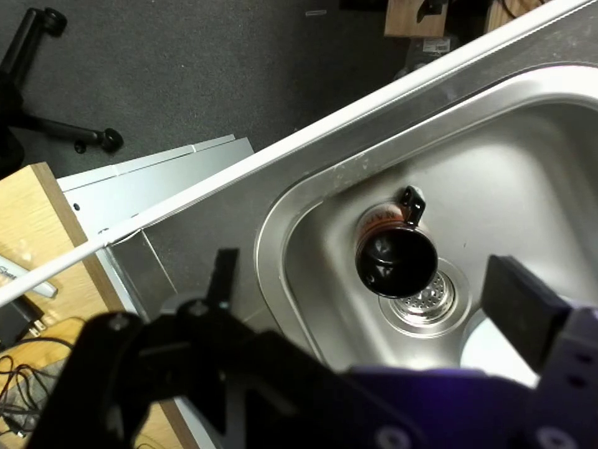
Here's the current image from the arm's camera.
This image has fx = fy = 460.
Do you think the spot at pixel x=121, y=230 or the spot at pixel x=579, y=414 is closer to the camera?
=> The spot at pixel x=579, y=414.
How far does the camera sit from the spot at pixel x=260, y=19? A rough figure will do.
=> 132 cm.
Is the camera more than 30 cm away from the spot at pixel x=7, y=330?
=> Yes.
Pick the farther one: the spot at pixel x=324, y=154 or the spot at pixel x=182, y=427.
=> The spot at pixel x=182, y=427.
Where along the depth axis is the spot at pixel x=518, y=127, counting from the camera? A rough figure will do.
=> 53 cm.
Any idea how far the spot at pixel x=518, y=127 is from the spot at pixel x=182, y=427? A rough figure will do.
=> 53 cm.
